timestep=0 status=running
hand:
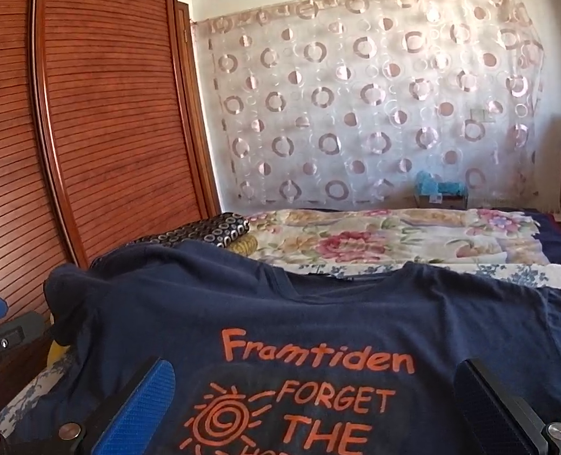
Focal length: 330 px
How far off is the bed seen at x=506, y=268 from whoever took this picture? 33 centimeters
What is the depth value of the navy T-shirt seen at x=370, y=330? 27 centimeters
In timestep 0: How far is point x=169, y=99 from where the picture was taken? 136 centimeters
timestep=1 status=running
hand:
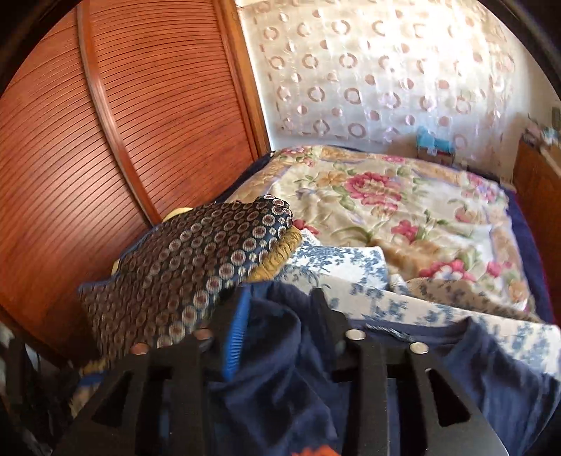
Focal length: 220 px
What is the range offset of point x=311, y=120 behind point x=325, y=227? 106 centimeters
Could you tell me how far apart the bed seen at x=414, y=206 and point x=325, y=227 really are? 36 centimeters
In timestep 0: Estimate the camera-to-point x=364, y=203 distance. 223 centimeters
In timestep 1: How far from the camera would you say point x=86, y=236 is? 57 centimeters
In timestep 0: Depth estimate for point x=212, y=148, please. 254 centimeters
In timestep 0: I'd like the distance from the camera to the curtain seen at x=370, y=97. 203 centimeters
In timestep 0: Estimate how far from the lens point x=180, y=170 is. 145 centimeters
